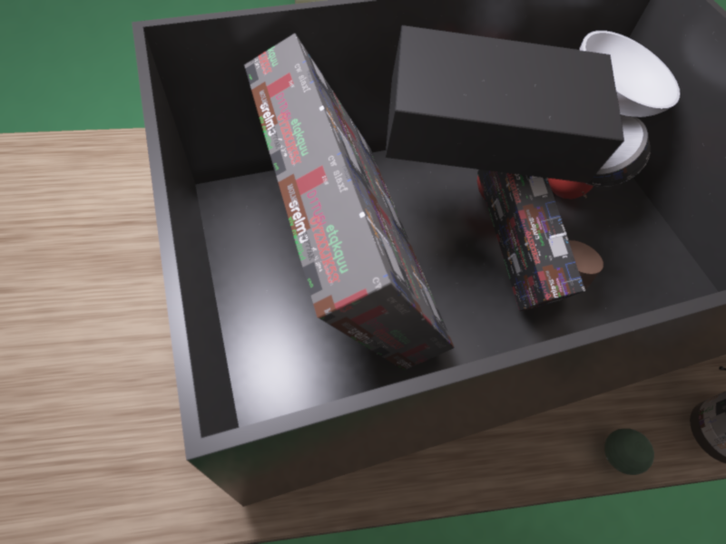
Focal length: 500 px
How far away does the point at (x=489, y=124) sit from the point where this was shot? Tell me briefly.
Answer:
The point at (x=489, y=124) is at a depth of 16.8 inches.
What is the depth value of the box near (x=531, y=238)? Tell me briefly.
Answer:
The box near (x=531, y=238) is at a depth of 19.2 inches.
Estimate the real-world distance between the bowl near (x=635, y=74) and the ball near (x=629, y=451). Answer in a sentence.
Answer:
The Euclidean distance from the bowl near (x=635, y=74) to the ball near (x=629, y=451) measures 17.3 inches.
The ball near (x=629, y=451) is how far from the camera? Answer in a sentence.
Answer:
From the lens, the ball near (x=629, y=451) is about 18.3 inches away.
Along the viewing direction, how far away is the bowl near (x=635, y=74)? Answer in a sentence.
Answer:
The picture puts the bowl near (x=635, y=74) at a depth of 23.9 inches.
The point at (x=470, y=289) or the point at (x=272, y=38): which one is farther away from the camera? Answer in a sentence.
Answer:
In terms of distance to the camera, between the point at (x=470, y=289) and the point at (x=272, y=38) the larger belongs to the point at (x=470, y=289).
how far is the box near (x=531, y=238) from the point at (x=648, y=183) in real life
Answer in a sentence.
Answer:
Measured point to point, the point at (x=648, y=183) and the box near (x=531, y=238) are 11.9 inches apart.
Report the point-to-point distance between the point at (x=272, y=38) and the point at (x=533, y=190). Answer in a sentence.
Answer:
The point at (x=533, y=190) lies at a distance from the point at (x=272, y=38) of about 12.0 inches.
